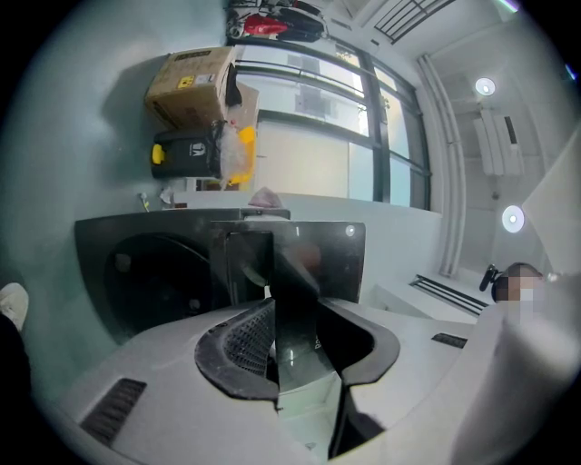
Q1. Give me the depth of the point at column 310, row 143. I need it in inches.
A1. 62.2 inches

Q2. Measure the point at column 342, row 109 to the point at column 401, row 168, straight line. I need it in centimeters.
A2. 156.6 centimeters

